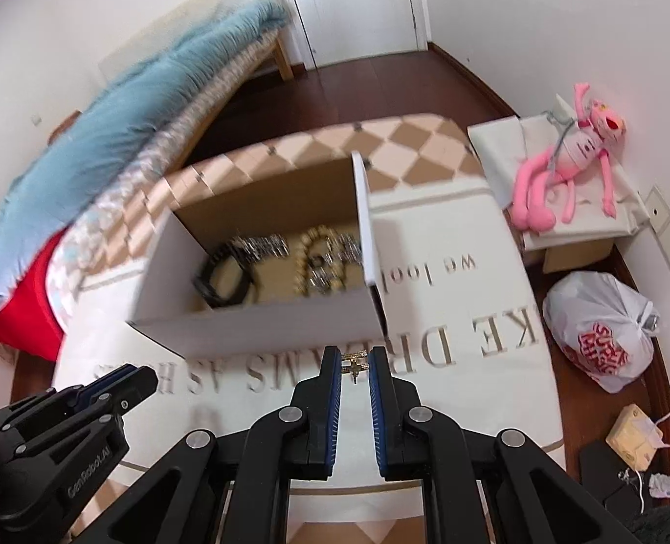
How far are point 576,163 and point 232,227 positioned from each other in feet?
2.38

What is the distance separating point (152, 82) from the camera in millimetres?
561

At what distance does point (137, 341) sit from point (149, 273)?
4.23 inches

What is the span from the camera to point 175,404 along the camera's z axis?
0.21m

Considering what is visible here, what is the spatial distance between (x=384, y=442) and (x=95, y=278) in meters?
0.48

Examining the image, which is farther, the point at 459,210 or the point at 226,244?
the point at 226,244

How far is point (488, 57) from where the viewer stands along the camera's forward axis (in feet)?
3.18

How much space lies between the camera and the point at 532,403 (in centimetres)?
15.1

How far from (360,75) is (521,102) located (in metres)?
1.13

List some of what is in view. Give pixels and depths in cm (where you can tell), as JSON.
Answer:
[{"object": "gold cross charm", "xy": [355, 367]}, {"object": "open box", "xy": [259, 323], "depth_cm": 17.8}]

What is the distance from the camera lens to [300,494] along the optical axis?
6.15 inches

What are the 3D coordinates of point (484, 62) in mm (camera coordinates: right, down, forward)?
(684, -997, 1035)

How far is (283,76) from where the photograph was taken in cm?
188.5

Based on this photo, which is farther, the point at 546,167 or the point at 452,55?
the point at 452,55

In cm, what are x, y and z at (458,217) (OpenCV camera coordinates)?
(10.9, -4.9, 24.9)

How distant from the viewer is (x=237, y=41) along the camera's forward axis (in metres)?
0.96

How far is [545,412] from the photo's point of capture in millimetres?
144

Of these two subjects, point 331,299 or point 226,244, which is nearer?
point 331,299
